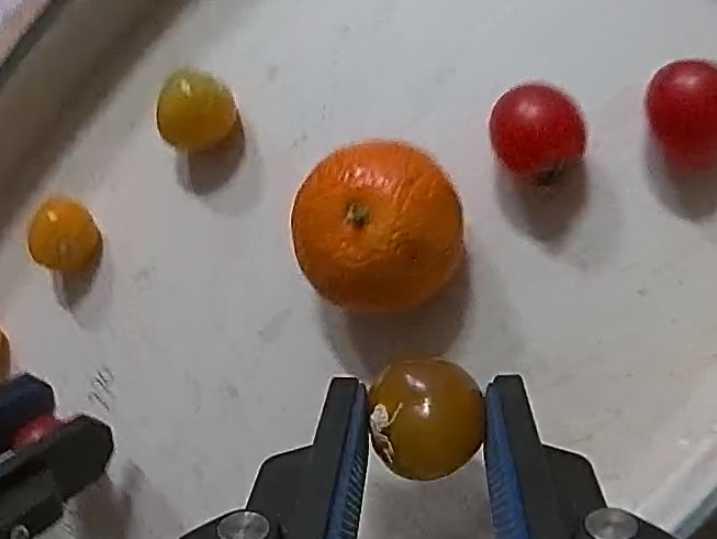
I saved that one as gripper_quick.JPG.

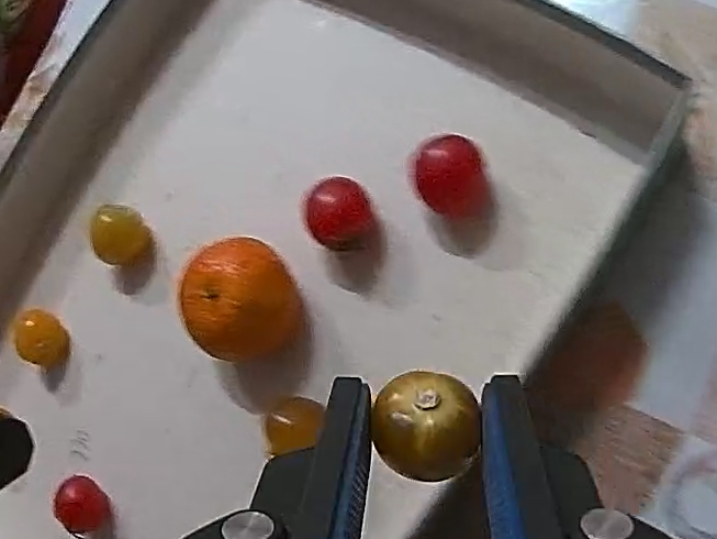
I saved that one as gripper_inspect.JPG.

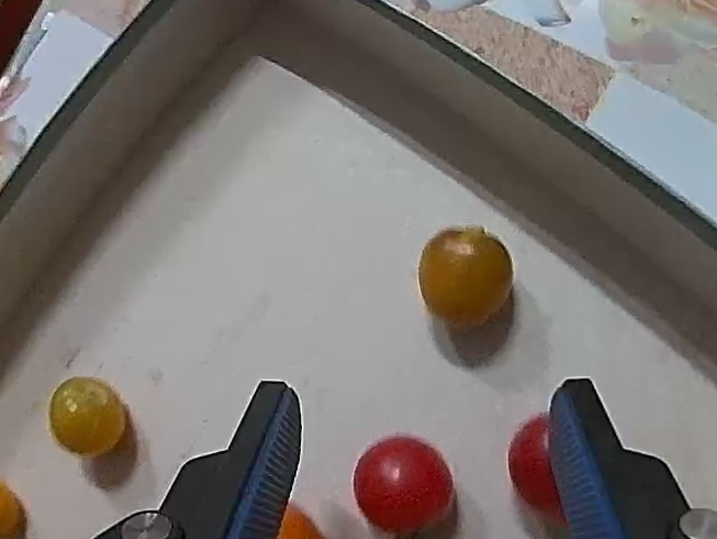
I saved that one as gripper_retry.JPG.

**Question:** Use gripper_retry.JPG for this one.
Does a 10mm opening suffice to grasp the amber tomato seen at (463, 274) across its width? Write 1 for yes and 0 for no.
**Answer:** 0

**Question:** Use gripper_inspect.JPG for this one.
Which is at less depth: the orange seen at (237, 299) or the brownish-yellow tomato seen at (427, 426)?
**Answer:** the brownish-yellow tomato

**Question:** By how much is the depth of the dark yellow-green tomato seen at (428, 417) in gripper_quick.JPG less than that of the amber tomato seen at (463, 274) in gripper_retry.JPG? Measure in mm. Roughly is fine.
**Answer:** 31mm

